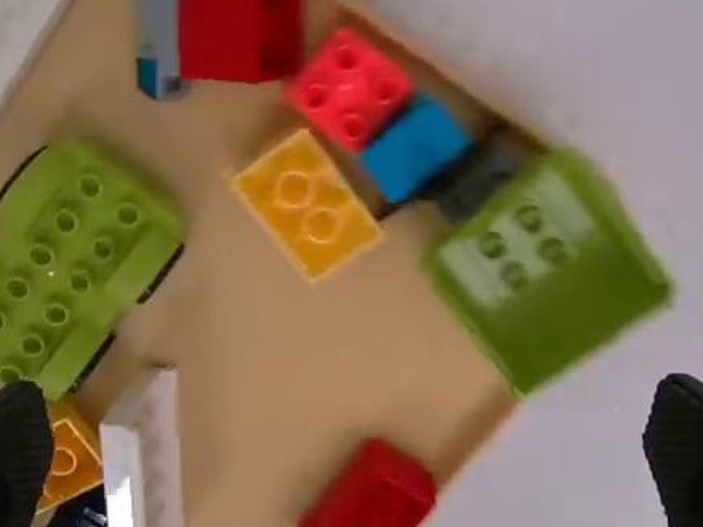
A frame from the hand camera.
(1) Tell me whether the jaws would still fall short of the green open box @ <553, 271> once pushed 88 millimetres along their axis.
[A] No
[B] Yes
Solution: [B]
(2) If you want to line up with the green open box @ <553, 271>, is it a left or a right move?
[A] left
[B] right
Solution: [B]
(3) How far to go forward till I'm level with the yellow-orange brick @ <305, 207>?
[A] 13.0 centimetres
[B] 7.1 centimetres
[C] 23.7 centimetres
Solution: [A]
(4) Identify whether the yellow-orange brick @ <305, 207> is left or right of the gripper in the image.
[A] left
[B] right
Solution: [A]
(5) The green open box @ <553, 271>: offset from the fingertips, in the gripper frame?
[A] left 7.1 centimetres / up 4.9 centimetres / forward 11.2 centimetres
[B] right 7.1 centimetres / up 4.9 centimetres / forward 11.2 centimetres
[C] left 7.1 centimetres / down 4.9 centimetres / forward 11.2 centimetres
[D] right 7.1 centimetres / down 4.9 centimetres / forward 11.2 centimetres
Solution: [D]
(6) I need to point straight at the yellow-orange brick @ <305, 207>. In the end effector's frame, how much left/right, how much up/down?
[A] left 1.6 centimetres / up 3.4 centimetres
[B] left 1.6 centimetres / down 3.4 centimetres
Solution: [B]
